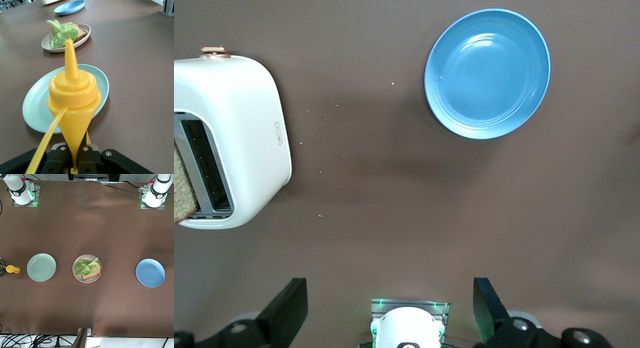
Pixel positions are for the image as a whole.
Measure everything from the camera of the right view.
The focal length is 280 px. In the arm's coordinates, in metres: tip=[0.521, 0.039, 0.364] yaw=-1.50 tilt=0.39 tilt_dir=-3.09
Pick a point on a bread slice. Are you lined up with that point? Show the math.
Bread slice: pixel (182, 185)
Spot straight below the gripper: (403, 116)
Offset right in the image ~ -0.286 m
Offset up in the image ~ -0.039 m
Image right, in the arm's axes = (cos(yaw), sin(yaw)) = (cos(-1.50), sin(-1.50)) = (0.071, -0.997)
Image up, in the arm's axes = (-sin(yaw), cos(yaw)) = (0.997, 0.071)
Move = offset right * image right + offset up * image up = -0.286 * (0.071, -0.997) + (-0.039) * (0.997, 0.071) = (-0.059, 0.282) m
Target = tip + move = (0.521, 0.039) + (-0.059, 0.282) = (0.462, 0.321) m
Distance to move = sqrt((-0.059)**2 + 0.282**2) = 0.288 m
Lined up (within 0.02 m)? 0.288 >= 0.02, so no
